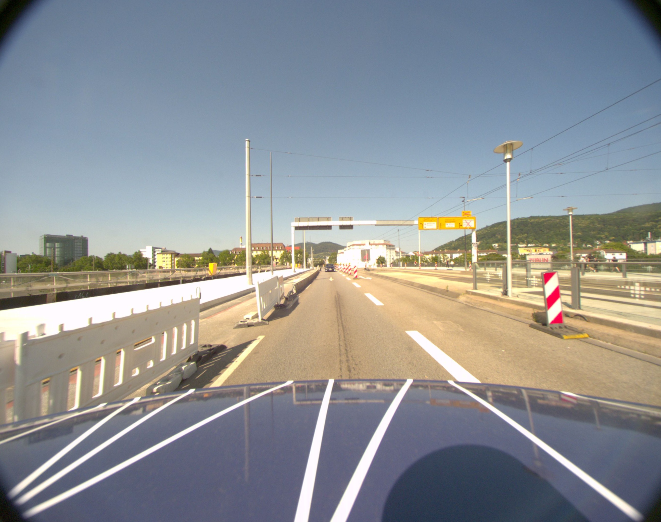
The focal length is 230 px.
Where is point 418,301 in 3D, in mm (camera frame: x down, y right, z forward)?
(1498, 3414, 9108)

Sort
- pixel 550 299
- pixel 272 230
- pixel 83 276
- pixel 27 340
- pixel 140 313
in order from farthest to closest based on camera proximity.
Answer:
pixel 272 230, pixel 83 276, pixel 140 313, pixel 27 340, pixel 550 299

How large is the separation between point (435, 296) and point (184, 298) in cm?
1107

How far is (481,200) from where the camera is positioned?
50.3 ft

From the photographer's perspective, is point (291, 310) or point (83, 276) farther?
point (83, 276)

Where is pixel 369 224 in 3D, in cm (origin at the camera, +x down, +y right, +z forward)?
(-603, 586, 3613)

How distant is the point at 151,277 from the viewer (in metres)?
13.8

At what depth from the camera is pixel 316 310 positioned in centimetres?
819

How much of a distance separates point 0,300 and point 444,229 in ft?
134

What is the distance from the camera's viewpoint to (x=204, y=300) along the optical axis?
9.76 metres

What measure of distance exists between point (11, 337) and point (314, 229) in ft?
107

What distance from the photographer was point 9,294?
25.4 feet

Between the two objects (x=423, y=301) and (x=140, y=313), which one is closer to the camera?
(x=140, y=313)

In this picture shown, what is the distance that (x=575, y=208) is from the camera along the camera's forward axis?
1494 centimetres

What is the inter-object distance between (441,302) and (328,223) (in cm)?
2856

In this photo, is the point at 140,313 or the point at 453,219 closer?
the point at 140,313

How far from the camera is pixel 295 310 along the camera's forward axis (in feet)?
27.1

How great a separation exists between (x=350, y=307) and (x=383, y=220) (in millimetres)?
29631

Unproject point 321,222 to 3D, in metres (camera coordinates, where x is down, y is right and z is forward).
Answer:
(-6.39, -1.55, 35.93)

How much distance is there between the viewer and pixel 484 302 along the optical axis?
24.5ft

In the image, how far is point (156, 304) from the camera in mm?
8970

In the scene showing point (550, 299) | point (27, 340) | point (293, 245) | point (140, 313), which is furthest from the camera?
point (293, 245)

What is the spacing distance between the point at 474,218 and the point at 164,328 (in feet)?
138
